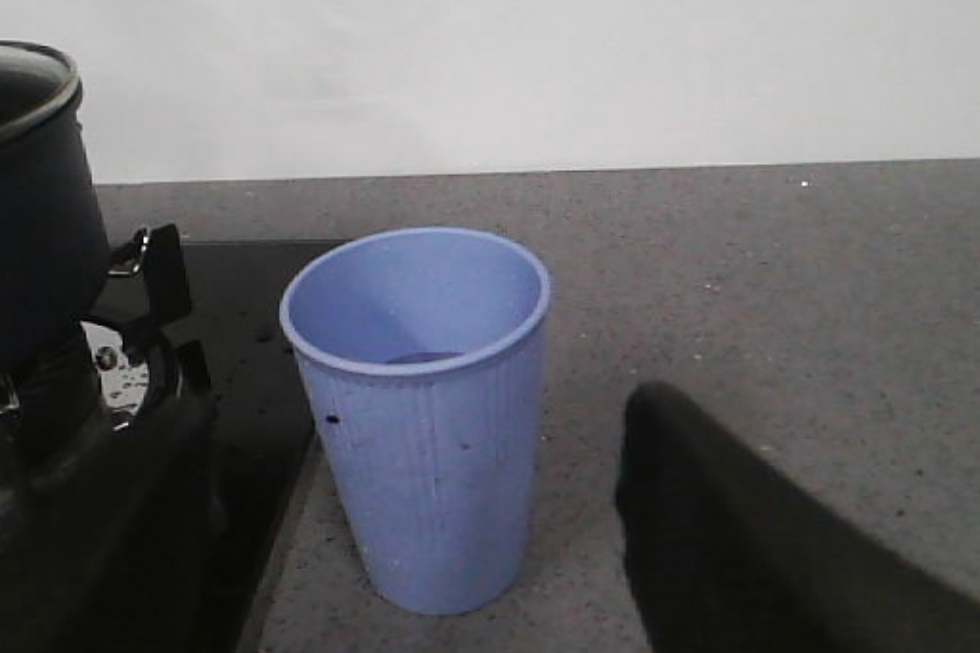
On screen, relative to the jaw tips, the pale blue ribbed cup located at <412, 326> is higher.
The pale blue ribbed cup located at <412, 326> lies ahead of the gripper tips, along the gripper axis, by 19.6cm.
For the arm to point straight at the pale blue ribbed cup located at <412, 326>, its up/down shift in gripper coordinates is 8.7cm down.
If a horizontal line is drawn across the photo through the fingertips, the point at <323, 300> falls above it.
